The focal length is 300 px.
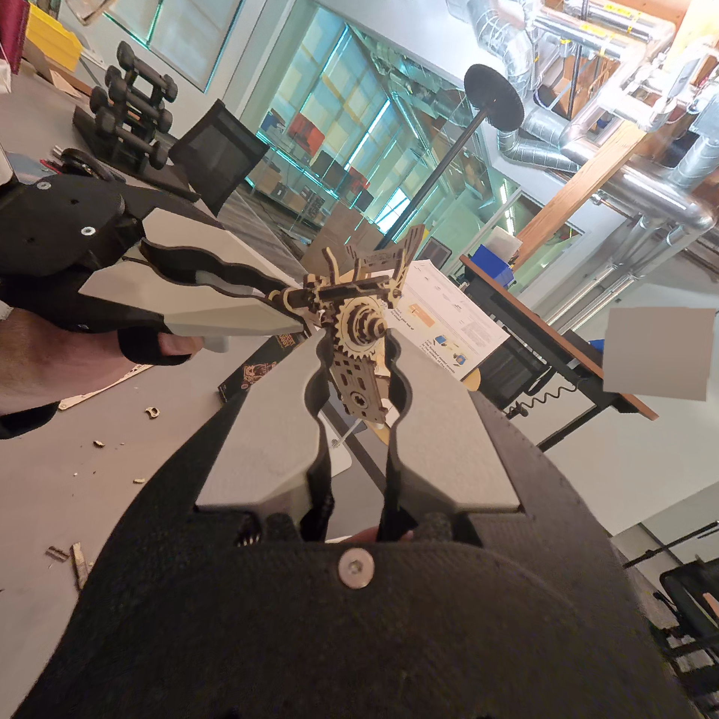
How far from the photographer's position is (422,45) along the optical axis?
9.731ft

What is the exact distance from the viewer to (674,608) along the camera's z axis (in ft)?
7.250

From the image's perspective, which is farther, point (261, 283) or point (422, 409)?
point (261, 283)

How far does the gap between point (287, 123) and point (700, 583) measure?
6.825 meters

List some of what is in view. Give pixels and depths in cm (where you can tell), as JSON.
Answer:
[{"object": "black box", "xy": [264, 361]}, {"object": "dumbbell rack", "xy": [132, 113], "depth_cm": 97.9}, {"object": "model", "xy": [357, 323], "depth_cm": 14.0}]

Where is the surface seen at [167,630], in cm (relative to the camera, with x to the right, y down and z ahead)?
(-2.7, 3.8, 4.3)

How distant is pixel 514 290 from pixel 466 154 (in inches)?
77.54

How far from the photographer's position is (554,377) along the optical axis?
3.907 meters

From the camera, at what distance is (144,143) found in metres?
0.947

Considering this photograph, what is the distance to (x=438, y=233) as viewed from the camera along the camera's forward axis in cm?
445.1

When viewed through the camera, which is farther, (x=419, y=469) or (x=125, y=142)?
(x=125, y=142)

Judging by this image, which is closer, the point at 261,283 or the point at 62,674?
the point at 62,674

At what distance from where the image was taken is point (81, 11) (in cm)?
143.4

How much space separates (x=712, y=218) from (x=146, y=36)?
5.812 m

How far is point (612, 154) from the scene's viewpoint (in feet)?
7.350

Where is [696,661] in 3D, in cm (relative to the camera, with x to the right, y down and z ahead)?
(315.2, 281.9, 281.9)

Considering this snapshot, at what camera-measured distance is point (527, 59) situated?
243.5cm

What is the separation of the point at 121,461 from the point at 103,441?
0.115 ft
